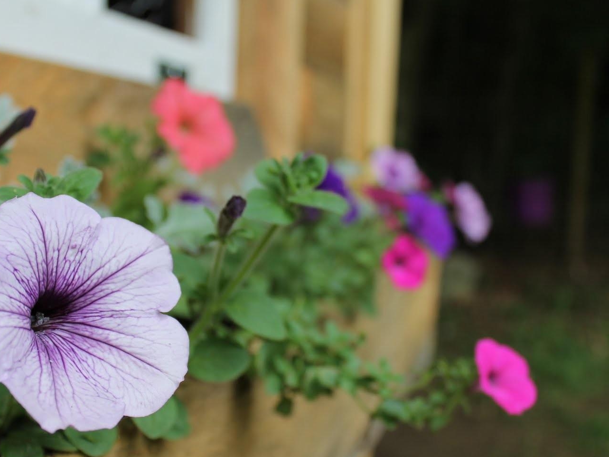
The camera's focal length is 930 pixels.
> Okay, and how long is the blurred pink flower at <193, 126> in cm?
Approximately 6.5 centimeters
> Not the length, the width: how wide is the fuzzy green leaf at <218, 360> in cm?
Approximately 1.7 centimeters
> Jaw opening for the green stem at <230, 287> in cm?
Approximately 0.3 centimeters
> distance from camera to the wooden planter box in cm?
Approximately 42.4 centimeters
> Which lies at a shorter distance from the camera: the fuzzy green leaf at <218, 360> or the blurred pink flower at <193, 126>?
The fuzzy green leaf
